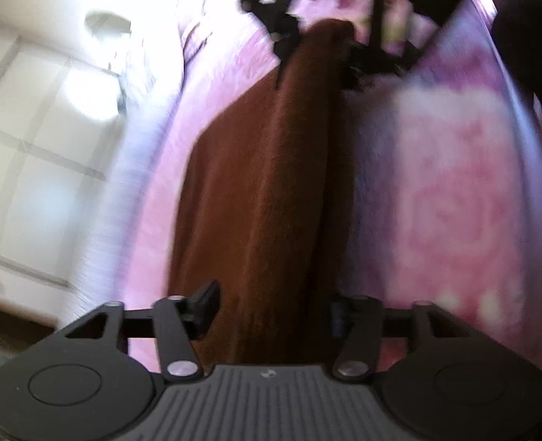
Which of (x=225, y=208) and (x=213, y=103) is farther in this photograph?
(x=213, y=103)

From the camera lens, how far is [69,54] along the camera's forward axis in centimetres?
149.3

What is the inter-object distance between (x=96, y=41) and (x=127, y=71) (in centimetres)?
88.2

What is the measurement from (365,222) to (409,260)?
35mm

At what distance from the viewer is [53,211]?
1.478m

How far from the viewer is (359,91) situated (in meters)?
0.172

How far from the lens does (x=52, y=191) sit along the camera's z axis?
4.842 ft

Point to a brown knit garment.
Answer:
[262,184]

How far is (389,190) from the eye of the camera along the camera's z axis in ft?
0.462

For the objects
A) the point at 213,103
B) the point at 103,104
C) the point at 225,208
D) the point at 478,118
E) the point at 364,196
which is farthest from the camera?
the point at 103,104

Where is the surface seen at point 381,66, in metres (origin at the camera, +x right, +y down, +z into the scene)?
(0.063, -0.087, 0.138)

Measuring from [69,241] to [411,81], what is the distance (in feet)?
6.461

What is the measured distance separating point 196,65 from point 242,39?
0.407m

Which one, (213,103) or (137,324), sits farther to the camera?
(213,103)

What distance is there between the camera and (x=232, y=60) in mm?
505

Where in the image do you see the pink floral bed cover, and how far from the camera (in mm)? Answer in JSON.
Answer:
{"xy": [461, 208], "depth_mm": 106}

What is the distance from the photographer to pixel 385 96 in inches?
6.23

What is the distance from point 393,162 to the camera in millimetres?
143

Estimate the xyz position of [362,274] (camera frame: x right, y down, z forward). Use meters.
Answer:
(0.046, 0.027, 0.140)
